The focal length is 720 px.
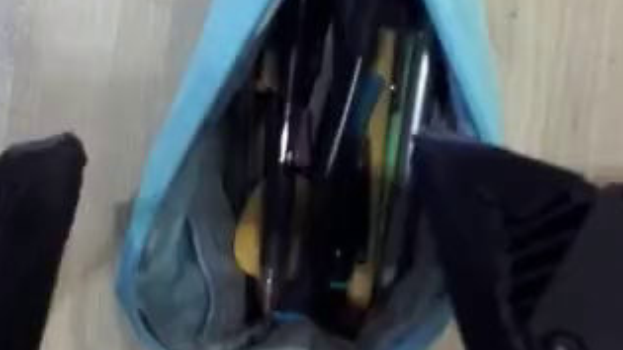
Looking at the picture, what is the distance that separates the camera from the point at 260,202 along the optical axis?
0.900 ft

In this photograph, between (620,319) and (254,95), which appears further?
(254,95)

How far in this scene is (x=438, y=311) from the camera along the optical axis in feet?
0.769

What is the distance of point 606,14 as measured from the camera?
292mm

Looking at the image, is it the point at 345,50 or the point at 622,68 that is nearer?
the point at 345,50

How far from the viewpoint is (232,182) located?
0.276 metres

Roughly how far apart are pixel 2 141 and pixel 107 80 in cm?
5.6

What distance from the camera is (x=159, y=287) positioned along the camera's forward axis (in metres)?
0.239

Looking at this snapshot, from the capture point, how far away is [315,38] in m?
0.261

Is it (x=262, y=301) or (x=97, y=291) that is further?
(x=97, y=291)

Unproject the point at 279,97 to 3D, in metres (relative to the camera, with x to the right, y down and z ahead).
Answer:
(-0.012, -0.029, 0.268)

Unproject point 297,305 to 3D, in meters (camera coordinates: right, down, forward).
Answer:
(-0.006, 0.046, 0.264)

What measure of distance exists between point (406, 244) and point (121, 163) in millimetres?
126

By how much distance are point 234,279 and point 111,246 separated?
0.231 ft

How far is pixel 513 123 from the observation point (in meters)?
0.296

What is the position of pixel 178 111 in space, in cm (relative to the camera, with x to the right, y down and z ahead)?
(-4.0, -1.9, 21.7)

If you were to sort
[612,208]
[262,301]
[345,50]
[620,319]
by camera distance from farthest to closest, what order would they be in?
[262,301], [345,50], [612,208], [620,319]

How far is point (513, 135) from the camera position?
0.297 meters

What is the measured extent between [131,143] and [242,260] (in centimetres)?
7.5

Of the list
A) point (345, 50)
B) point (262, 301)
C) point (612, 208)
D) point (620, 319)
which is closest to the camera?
point (620, 319)

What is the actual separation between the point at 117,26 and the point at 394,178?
0.137 meters

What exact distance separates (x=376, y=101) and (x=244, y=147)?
2.15 inches

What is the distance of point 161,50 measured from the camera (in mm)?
305
